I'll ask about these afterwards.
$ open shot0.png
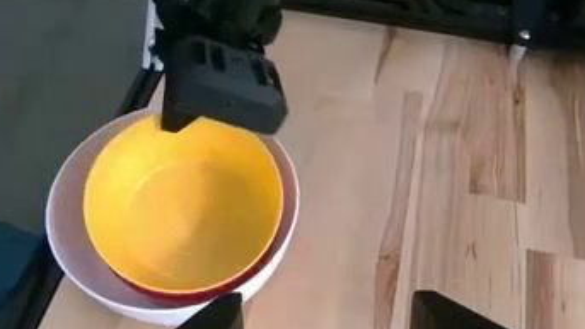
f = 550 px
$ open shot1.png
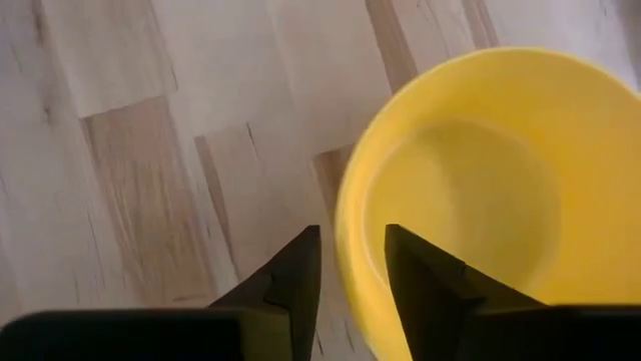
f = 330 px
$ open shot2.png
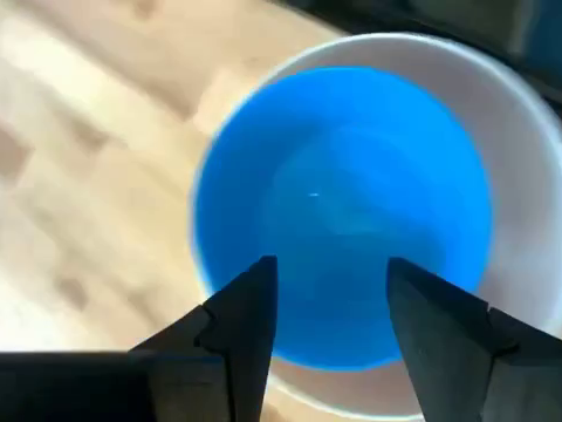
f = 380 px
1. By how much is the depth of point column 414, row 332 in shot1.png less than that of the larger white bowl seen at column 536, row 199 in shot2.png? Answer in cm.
6.3
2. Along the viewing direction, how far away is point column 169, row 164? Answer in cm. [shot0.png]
39.2
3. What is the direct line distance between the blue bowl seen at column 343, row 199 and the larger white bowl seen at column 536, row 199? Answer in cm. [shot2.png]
7.9
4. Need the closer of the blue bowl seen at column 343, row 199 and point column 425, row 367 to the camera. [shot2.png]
point column 425, row 367
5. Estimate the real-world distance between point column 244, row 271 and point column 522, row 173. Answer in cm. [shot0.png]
25.2
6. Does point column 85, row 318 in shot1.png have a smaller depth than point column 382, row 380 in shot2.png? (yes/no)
yes
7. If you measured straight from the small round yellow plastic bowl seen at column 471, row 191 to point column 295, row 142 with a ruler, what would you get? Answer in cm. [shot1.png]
8.2
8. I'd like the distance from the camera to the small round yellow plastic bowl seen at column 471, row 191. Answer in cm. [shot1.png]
14.7
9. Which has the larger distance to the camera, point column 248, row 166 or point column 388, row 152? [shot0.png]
point column 388, row 152
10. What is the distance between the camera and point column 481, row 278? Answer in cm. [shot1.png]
6.9
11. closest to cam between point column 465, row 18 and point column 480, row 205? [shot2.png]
point column 480, row 205
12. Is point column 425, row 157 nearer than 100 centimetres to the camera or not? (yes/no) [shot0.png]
yes
